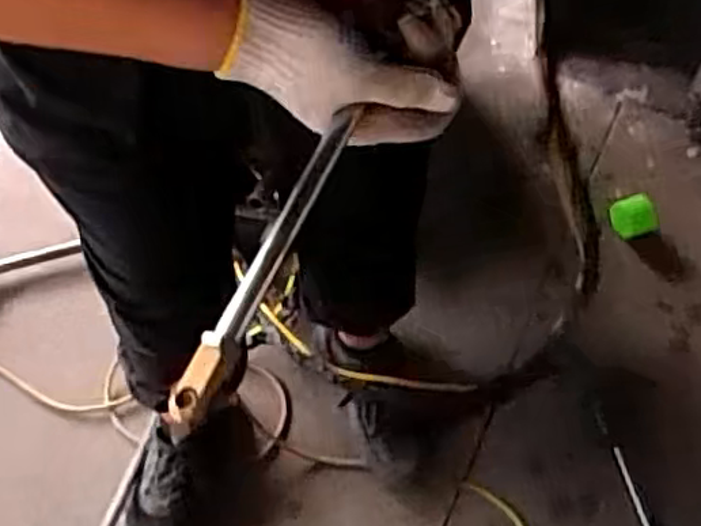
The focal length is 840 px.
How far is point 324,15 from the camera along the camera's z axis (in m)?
0.505

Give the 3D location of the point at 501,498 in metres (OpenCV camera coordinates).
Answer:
(0.214, 0.333, 1.242)

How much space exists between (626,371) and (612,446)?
0.428ft

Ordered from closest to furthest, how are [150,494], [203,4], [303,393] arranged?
[203,4] < [150,494] < [303,393]

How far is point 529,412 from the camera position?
132.5 cm

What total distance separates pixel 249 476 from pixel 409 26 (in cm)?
85.6

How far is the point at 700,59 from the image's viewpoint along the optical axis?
5.368 ft

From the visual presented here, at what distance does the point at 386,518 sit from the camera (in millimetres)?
1204

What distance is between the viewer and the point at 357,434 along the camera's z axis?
125.2cm

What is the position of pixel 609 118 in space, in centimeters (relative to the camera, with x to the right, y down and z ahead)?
(52.3, -29.5, 172.4)

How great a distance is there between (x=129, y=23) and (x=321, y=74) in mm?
122

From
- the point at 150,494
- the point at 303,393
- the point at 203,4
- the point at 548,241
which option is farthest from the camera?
the point at 548,241

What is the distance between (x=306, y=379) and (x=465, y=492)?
278mm

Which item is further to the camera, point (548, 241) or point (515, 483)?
point (548, 241)

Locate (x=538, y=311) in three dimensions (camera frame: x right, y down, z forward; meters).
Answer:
(0.304, 0.077, 1.398)

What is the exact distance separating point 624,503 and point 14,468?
0.900m

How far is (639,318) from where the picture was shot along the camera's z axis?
142.6cm

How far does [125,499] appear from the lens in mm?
1148

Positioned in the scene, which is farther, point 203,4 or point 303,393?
point 303,393

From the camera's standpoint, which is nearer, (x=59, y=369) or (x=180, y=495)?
(x=180, y=495)

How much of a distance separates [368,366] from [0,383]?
1.956 ft

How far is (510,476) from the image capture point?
1.264 m

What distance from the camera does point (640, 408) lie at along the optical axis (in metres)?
1.332
